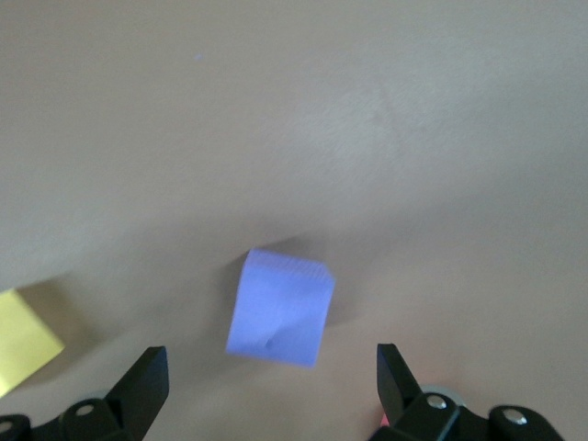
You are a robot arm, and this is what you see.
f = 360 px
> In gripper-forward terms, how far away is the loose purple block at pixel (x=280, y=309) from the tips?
Around 65 millimeters forward.
